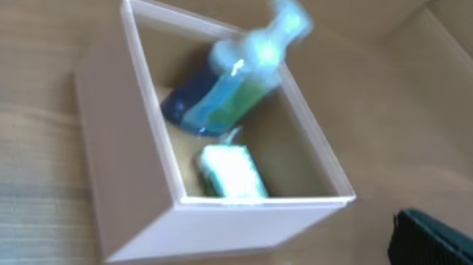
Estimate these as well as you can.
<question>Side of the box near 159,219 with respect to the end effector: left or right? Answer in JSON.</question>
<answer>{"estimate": "left"}</answer>
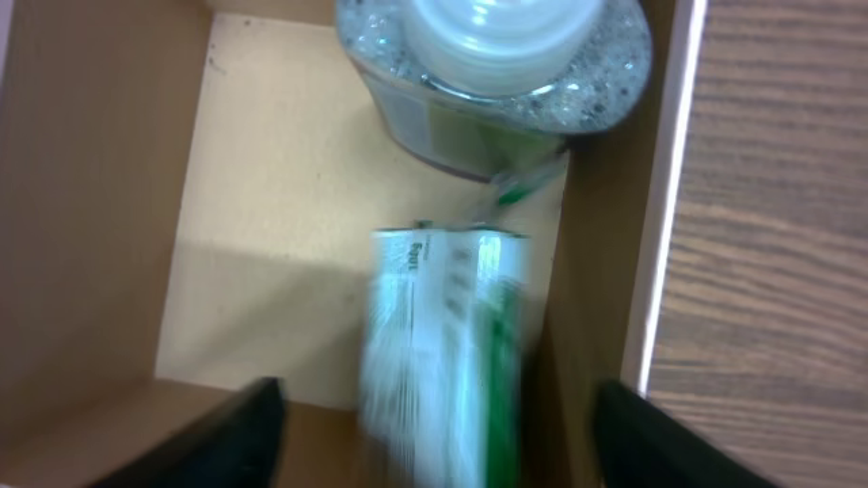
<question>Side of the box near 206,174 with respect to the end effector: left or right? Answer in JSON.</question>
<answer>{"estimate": "left"}</answer>
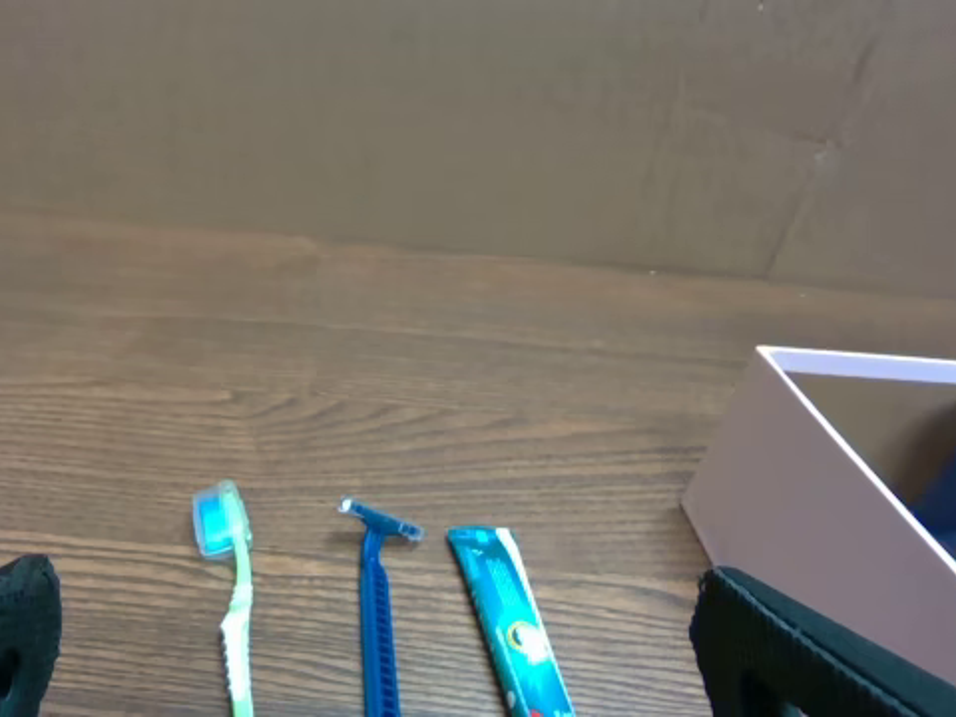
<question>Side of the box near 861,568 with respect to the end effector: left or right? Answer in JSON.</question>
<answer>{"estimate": "right"}</answer>
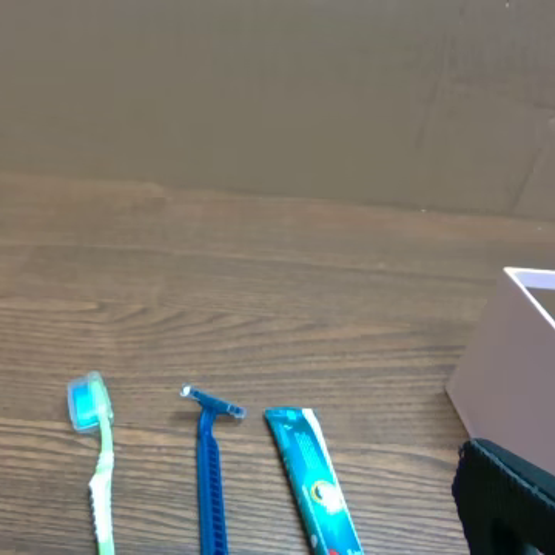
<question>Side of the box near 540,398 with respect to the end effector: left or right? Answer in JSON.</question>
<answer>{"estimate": "right"}</answer>
